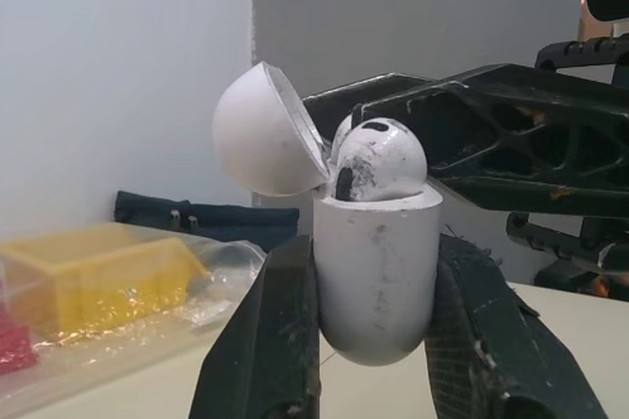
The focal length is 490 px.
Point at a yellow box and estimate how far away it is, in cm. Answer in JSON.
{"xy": [76, 283], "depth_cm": 46.2}
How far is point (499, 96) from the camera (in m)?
0.089
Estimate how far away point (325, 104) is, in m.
0.091
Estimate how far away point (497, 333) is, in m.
0.063
